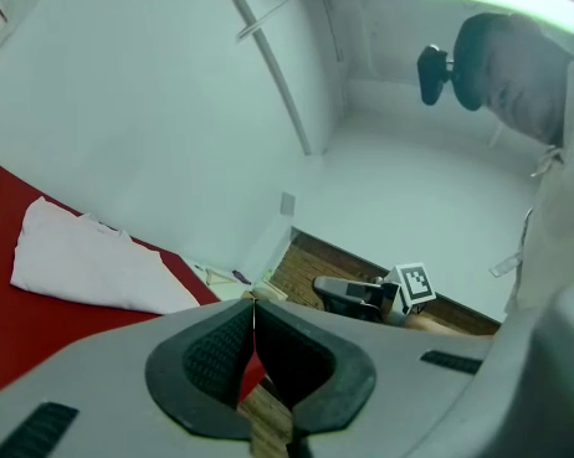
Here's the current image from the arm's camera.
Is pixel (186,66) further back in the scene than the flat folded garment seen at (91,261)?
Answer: yes
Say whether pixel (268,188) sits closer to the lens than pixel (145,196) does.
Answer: no
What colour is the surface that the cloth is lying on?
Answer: The surface under the cloth is red.
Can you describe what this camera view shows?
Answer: A dark, textured pair of gripper fingers sits at the bottom centre, in front of a red surface with a white piece of cloth lying on it. Behind are plain pale walls and a patch of wooden floor, with another device carrying a black-and-white square marker on the right. A person wearing something dark on their head is partly visible at the upper right.
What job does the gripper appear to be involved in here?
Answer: It looks like a cloth-handling task, possibly folding a garment, though the gripper isn't holding the cloth at this moment.
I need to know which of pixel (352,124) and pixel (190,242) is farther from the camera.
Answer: pixel (352,124)
